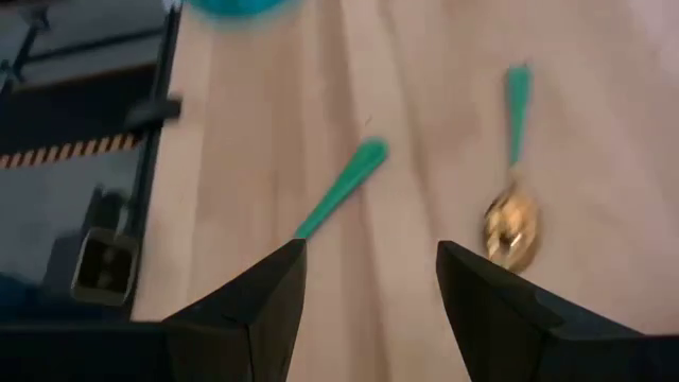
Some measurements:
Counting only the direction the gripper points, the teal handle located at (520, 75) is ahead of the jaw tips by 189mm.
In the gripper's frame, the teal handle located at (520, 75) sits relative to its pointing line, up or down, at 48mm up.
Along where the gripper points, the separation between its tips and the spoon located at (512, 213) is 111mm.
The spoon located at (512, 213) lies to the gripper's right.
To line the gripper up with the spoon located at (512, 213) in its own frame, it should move 103mm right and 36mm down.
